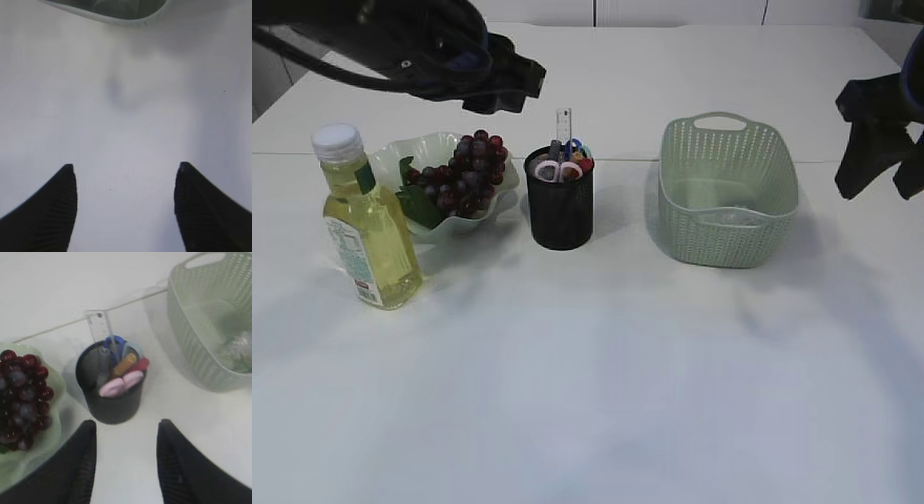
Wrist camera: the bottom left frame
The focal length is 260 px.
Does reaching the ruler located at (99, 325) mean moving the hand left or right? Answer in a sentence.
To grasp the ruler located at (99, 325), the jaws have to slide left.
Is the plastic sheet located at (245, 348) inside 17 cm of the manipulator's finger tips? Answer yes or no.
No.
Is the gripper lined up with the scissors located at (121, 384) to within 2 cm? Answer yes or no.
No.
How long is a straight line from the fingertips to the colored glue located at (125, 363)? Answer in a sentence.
The gap between the jaw tips and the colored glue located at (125, 363) is about 16.9 cm.
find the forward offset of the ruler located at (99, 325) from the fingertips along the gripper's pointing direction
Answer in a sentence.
The approach depth from the fingertips to the ruler located at (99, 325) is about 35.2 cm.
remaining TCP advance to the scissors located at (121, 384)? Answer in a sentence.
For the fingertips to be even with the scissors located at (121, 384), the arm must advance 14.4 cm.
